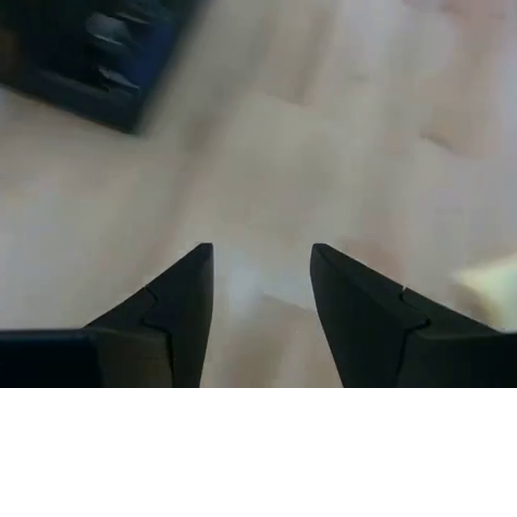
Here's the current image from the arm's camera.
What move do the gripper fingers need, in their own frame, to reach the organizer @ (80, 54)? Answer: 106 mm to the left; 65 mm up; 138 mm forward
